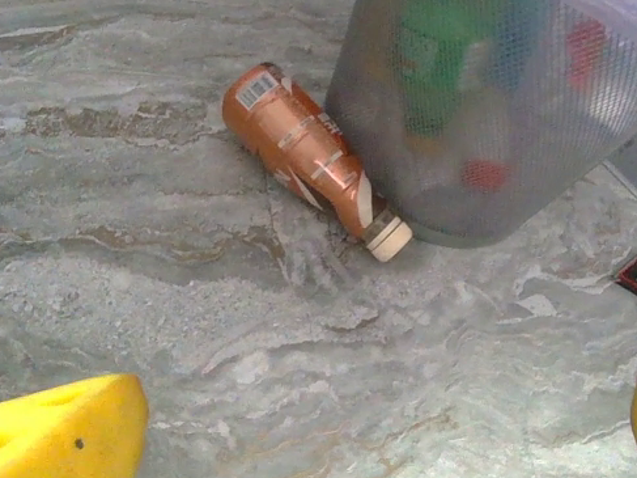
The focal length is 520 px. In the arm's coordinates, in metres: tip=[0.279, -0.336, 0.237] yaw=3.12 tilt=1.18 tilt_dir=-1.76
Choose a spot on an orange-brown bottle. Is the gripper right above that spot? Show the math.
Orange-brown bottle: at (306, 156)
Spot straight below the gripper: below the picture
Gap right in the picture ~ 0.007 m
Gap up in the picture ~ 0.219 m
Picture right, in the arm's axes = (cos(yaw), sin(yaw)) = (cos(3.12), sin(3.12)) = (-1.000, 0.022)
Picture up, in the arm's axes = (-sin(yaw), cos(yaw)) = (-0.022, -1.000)
Move = gap right * picture right + gap up * picture up = 0.007 * (-1.000, 0.022) + 0.219 * (-0.022, -1.000) = (-0.012, -0.219) m
Goal = tip + move = (0.279, -0.336) + (-0.012, -0.219) = (0.267, -0.555) m
Distance to move = sqrt((-0.012)**2 + (-0.219)**2) = 0.219 m
Lined up (within 0.02 m)? 0.219 >= 0.02, so no
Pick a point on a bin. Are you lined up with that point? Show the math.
Bin: at (504, 89)
Spot straight below the gripper: below the picture
Gap right in the picture ~ 0.099 m
Gap up in the picture ~ 0.215 m
Picture right, in the arm's axes = (cos(yaw), sin(yaw)) = (cos(3.12), sin(3.12)) = (-1.000, 0.022)
Picture up, in the arm's axes = (-sin(yaw), cos(yaw)) = (-0.022, -1.000)
Move = gap right * picture right + gap up * picture up = 0.099 * (-1.000, 0.022) + 0.215 * (-0.022, -1.000) = (-0.104, -0.213) m
Goal = tip + move = (0.279, -0.336) + (-0.104, -0.213) = (0.175, -0.549) m
Distance to move = sqrt((-0.104)**2 + (-0.213)**2) = 0.237 m
Lined up (within 0.02 m)? 0.237 >= 0.02, so no
